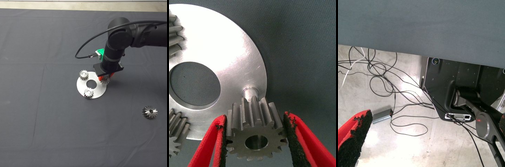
Euclidean distance the plate located at column 224, row 41 to the short bare peg located at column 250, row 92 (cm) = 4.9
pixel column 232, row 138 observed depth (cm) = 8.2
d(pixel column 245, row 107, pixel column 199, row 72) (cm) = 6.1
camera-to-short bare peg located at column 250, row 92 distance (cm) = 12.1
the plate located at column 224, row 41 camera range (cm) = 10.6
pixel column 177, row 49 observed depth (cm) = 9.8
